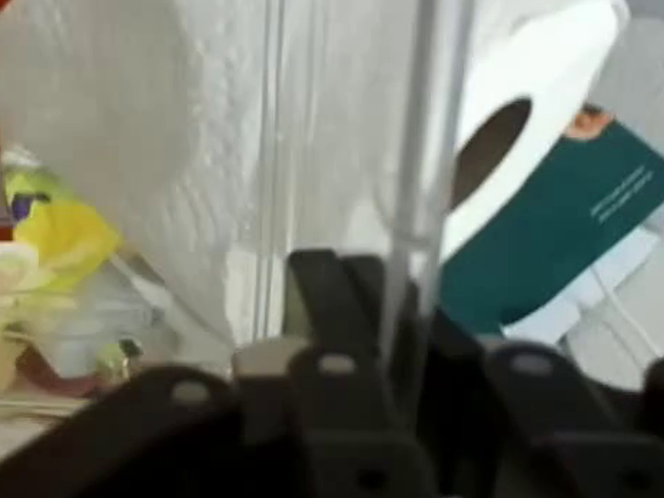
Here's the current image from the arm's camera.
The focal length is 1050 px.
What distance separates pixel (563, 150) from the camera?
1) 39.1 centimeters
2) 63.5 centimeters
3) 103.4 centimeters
2
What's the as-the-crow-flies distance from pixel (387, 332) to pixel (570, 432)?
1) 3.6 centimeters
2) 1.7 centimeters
1
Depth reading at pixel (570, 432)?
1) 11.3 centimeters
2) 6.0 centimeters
1
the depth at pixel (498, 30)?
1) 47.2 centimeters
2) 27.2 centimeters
2
